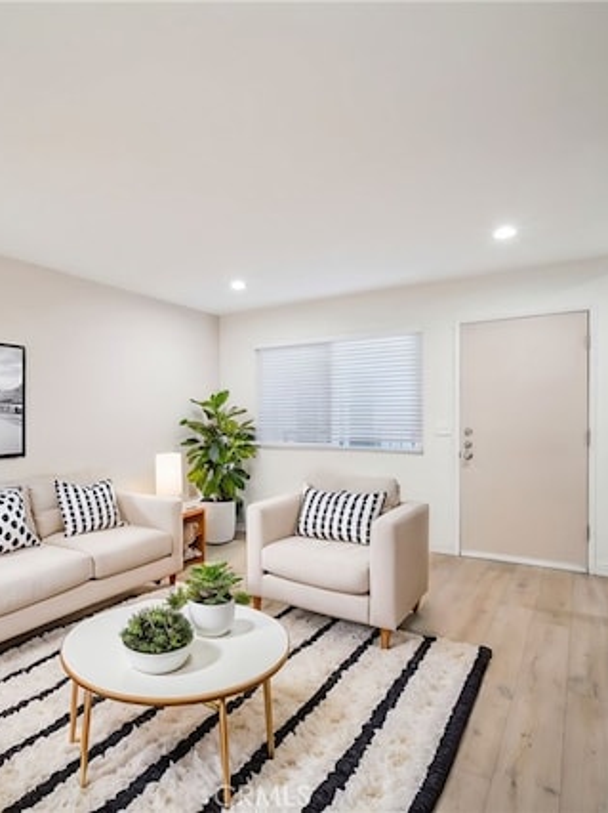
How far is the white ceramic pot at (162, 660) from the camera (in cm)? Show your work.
Edge pixels: (123, 651), (192, 650)
Actual size ≈ 23.2 cm
Apparent size = √((192 - 123)² + (651 - 650)²) = 69 px
Focal length ≈ 500 px
Depth = focal length · actual size / apparent size = 500 · 23.2 / 69 = 168.1 cm
